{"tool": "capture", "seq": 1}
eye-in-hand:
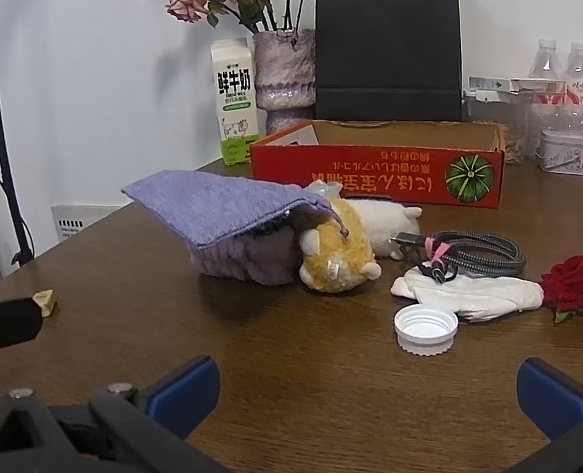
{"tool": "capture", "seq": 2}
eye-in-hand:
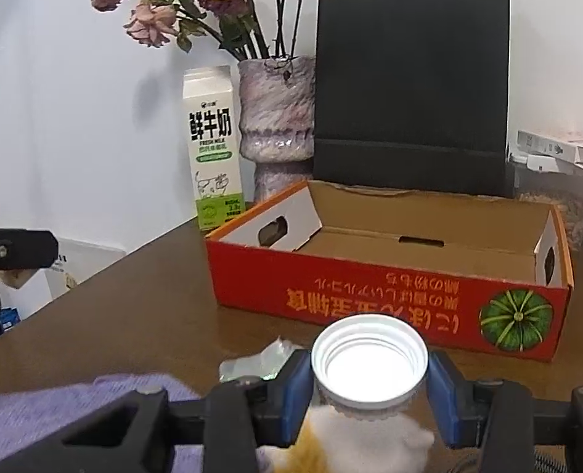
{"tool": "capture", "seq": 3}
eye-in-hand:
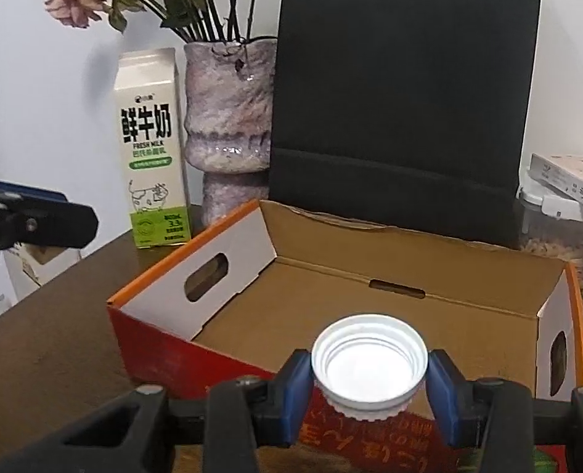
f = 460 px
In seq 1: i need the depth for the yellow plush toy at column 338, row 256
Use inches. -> Approx. 13.1 inches.
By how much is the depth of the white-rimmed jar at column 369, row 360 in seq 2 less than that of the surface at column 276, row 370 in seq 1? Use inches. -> 5.6 inches.
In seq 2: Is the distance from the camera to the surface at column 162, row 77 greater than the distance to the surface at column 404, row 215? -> Yes.
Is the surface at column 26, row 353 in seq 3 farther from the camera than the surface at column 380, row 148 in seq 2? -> No.
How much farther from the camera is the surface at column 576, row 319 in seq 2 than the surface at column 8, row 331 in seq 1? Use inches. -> 8.1 inches.
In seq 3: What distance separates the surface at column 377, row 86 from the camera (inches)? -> Approx. 16.0 inches.
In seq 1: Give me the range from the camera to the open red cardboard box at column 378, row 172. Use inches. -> Approx. 21.6 inches.
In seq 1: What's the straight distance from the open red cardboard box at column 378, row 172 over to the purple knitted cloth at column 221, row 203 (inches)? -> Approx. 11.8 inches.
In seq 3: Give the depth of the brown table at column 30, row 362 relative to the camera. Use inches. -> Approx. 14.2 inches.
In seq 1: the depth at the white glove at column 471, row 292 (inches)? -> Approx. 12.3 inches.
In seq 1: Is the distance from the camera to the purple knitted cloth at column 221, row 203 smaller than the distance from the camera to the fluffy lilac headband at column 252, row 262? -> Yes.
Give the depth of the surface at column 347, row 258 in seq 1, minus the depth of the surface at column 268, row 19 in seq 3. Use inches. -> -8.2 inches.
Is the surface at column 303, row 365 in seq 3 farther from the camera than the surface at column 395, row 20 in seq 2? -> No.
